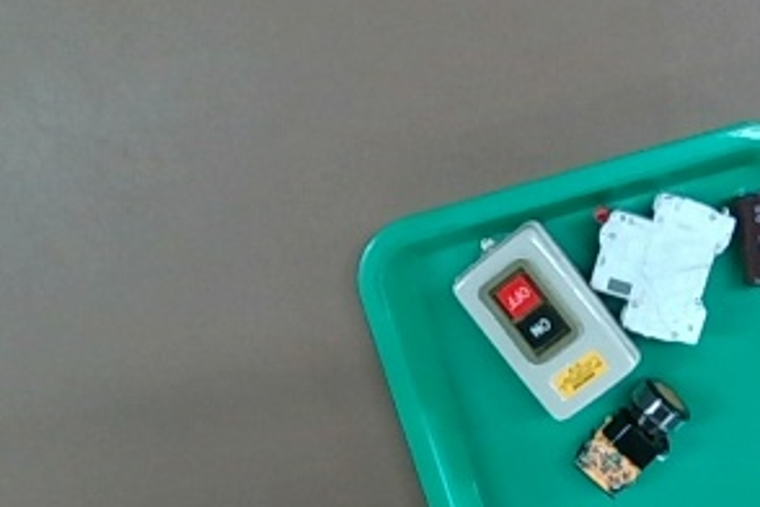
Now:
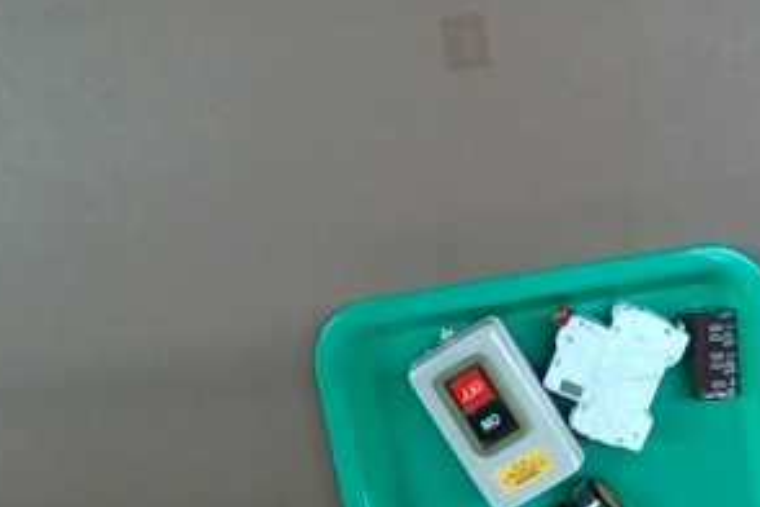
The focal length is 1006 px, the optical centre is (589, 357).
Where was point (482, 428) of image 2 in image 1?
[532, 334]
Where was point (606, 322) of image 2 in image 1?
[648, 214]
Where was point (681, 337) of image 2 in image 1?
[727, 222]
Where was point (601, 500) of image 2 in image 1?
[661, 399]
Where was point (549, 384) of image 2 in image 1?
[596, 284]
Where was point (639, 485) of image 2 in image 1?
[699, 380]
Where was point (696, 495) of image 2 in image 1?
[759, 386]
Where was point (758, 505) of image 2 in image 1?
out of view
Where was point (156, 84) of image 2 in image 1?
[170, 23]
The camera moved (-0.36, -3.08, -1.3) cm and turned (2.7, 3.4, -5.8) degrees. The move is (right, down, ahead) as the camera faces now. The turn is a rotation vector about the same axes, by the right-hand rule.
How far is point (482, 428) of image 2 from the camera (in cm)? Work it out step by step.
Match in image 1: (532, 334)
Lens distortion: small
Corrected for the turn = (532, 334) rotated by (-2.7, -3.4, 5.8) degrees = (472, 373)
Shift in y = 373 - 428 = -55 px
Pixels from centre = 373 - 357 = 16 px
Depth = (focal length * move down - pixels from centre * move ahead) / shift = (1006 * (-3.08) - 16 * (-1.3)) / (-55) = (-3098.48 - (-20.8)) / (-55) = -3077.68 / (-55) = 56.0 cm
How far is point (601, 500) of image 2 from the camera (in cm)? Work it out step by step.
Match in image 1: (661, 399)
Lens distortion: small
Corrected for the turn = (661, 399) rotated by (-2.7, -3.4, 5.8) degrees = (594, 450)
Shift in y = 450 - 500 = -50 px
Pixels from centre = 450 - 357 = 93 px
Depth = (focal length * move down - pixels from centre * move ahead) / shift = (1006 * (-3.08) - 93 * (-1.3)) / (-50) = (-3098.48 - (-120.9)) / (-50) = -2977.58 / (-50) = 59.6 cm
